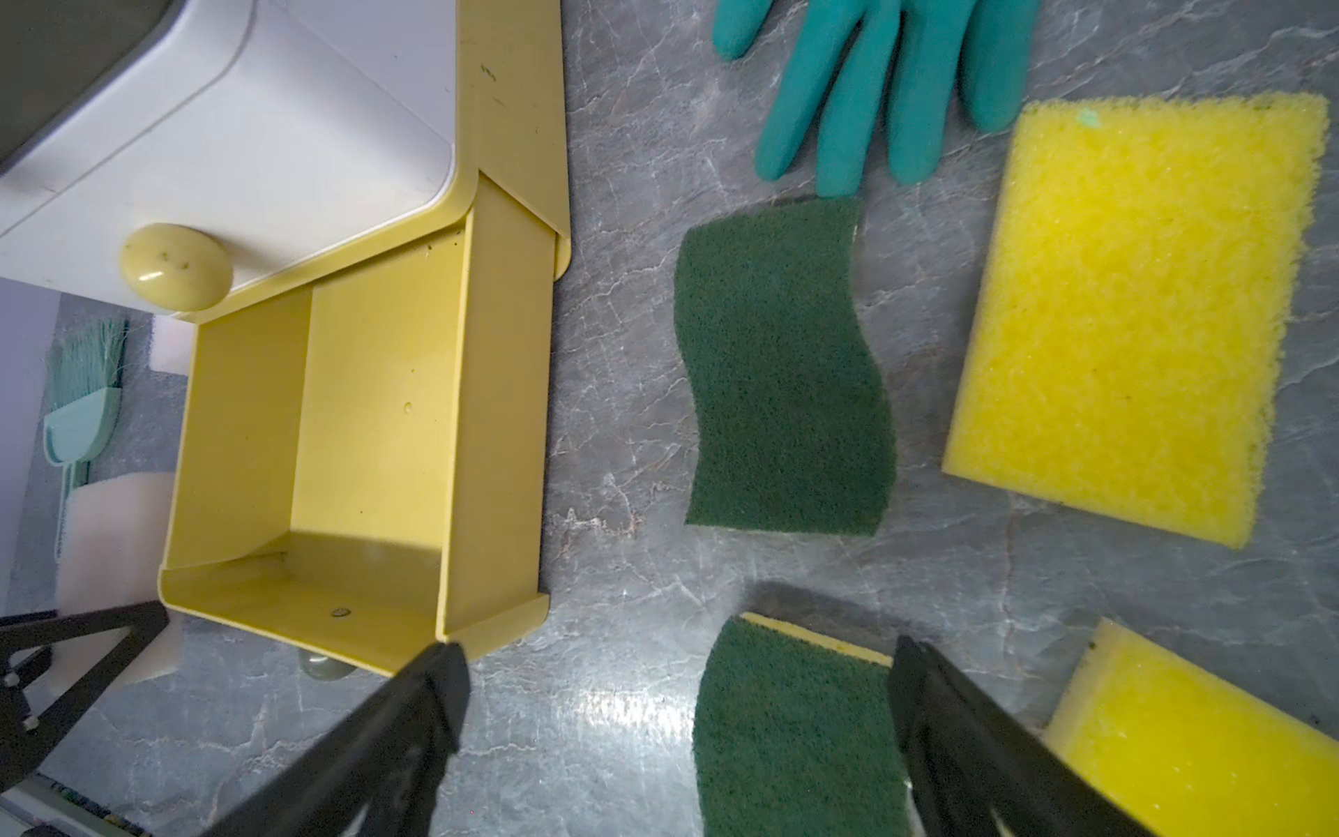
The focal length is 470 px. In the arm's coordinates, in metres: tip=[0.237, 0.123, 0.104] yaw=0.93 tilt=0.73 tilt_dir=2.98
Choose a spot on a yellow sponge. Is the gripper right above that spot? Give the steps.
Yellow sponge: pixel (1113, 413)
Where the gripper would land: (767, 592)
Offset right in the image ≈ 0.104 m
Offset up in the image ≈ 0.056 m
Image right, in the arm's axes = (cos(yaw), sin(yaw)) = (cos(0.93), sin(0.93)) = (0.598, 0.802)
Image up, in the arm's axes = (-sin(yaw), cos(yaw)) = (-0.802, 0.598)
Move = offset right * image right + offset up * image up = 0.104 * (0.598, 0.802) + 0.056 * (-0.802, 0.598) = (0.017, 0.117) m
Goal = tip + move = (0.237, 0.123) + (0.017, 0.117) = (0.254, 0.240) m
Length of the move = sqrt(0.017^2 + 0.117^2) = 0.118 m
Lined up (within 0.02 m)? 0.118 >= 0.02, so no
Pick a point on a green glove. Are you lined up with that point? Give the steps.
Green glove: pixel (973, 36)
Where the gripper would land: (767, 592)
Offset right in the image ≈ 0.080 m
Offset up in the image ≈ 0.181 m
Image right, in the arm's axes = (cos(yaw), sin(yaw)) = (cos(0.93), sin(0.93)) = (0.598, 0.802)
Image up, in the arm's axes = (-sin(yaw), cos(yaw)) = (-0.802, 0.598)
Move = offset right * image right + offset up * image up = 0.080 * (0.598, 0.802) + 0.181 * (-0.802, 0.598) = (-0.097, 0.172) m
Goal = tip + move = (0.237, 0.123) + (-0.097, 0.172) = (0.140, 0.295) m
Length of the move = sqrt((-0.097)^2 + 0.172^2) = 0.197 m
Lined up (within 0.02 m)? 0.197 >= 0.02, so no
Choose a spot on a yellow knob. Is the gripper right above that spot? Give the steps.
Yellow knob: pixel (174, 263)
Where the gripper would land: (767, 592)
Offset right in the image ≈ -0.176 m
Offset up in the image ≈ 0.104 m
Image right, in the arm's axes = (cos(yaw), sin(yaw)) = (cos(0.93), sin(0.93)) = (0.598, 0.802)
Image up, in the arm's axes = (-sin(yaw), cos(yaw)) = (-0.802, 0.598)
Move = offset right * image right + offset up * image up = -0.176 * (0.598, 0.802) + 0.104 * (-0.802, 0.598) = (-0.189, -0.079) m
Goal = tip + move = (0.237, 0.123) + (-0.189, -0.079) = (0.048, 0.044) m
Length of the move = sqrt((-0.189)^2 + (-0.079)^2) = 0.205 m
Lined up (within 0.02 m)? 0.205 >= 0.02, so no
